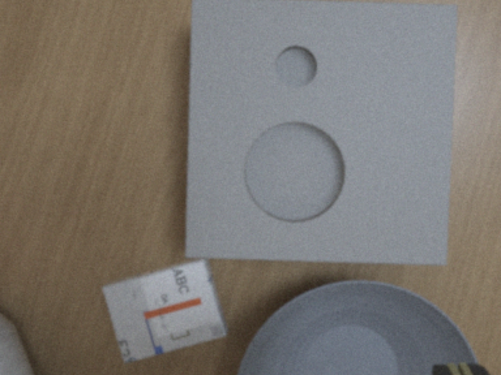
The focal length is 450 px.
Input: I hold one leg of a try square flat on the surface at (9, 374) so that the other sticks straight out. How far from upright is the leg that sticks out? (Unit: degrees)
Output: 74
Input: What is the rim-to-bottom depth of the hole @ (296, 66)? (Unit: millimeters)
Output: 6
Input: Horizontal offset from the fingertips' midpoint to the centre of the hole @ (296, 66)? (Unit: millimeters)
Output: 82
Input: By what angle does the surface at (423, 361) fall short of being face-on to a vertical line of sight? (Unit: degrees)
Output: 39
